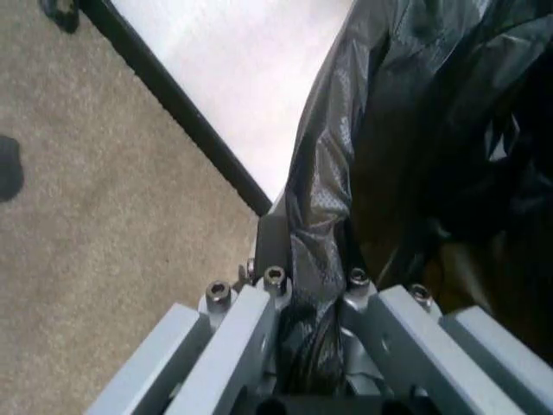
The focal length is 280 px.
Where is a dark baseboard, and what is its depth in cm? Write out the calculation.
Pixel: (213, 149)
Edges: (168, 111), (186, 96)
Apparent span = √((186 - 168)² + (111 - 96)²) = 23 px
True span ≈ 4.2 cm
Depth = focal length × true span / apparent span = 280 × 4.2 / 23 = 51.1 cm
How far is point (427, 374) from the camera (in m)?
0.065
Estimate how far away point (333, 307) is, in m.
0.092
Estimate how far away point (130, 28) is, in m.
0.419
